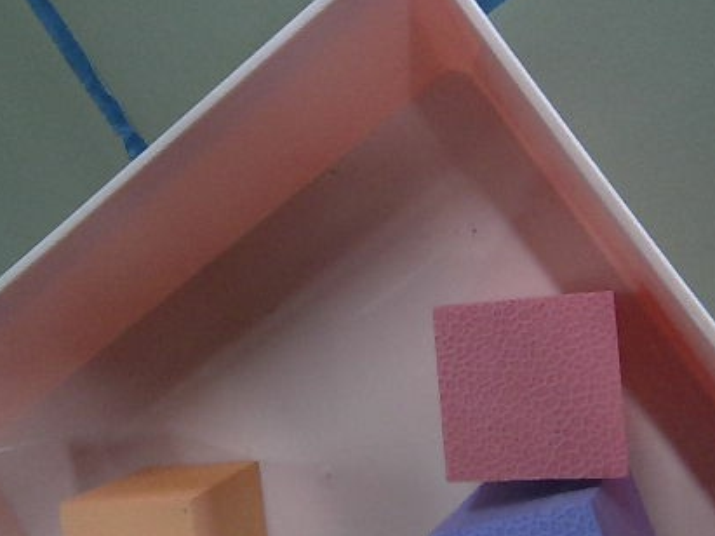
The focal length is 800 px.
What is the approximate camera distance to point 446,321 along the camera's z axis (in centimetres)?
27.5

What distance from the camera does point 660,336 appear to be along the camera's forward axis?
31.2 cm

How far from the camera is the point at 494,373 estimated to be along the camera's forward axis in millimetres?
270

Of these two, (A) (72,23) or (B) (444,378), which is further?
(A) (72,23)

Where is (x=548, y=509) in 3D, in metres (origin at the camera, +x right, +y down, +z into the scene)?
(0.063, 0.079, 0.259)

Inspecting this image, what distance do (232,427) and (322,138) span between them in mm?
138

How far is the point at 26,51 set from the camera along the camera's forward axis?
1.329ft

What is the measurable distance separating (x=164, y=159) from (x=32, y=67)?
6.95 inches

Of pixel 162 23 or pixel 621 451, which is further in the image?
pixel 162 23

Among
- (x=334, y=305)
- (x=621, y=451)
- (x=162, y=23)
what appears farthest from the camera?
(x=162, y=23)

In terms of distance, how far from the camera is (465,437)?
10.74 inches

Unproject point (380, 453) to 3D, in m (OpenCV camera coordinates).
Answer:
(0.010, 0.080, 0.346)

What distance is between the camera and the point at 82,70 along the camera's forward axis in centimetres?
39.5

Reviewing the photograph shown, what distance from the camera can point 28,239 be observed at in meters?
0.403

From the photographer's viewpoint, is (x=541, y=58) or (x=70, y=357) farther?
(x=70, y=357)

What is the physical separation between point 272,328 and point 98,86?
0.146 metres

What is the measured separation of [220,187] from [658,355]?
0.183m

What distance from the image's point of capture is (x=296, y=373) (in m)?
0.358

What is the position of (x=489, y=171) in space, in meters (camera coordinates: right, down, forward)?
(0.055, -0.040, 0.333)

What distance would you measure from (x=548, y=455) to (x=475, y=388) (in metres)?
0.032

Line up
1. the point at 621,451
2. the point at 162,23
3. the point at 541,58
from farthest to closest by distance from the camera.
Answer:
1. the point at 162,23
2. the point at 541,58
3. the point at 621,451

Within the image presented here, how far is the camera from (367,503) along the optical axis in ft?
1.139

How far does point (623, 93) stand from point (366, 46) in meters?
0.110
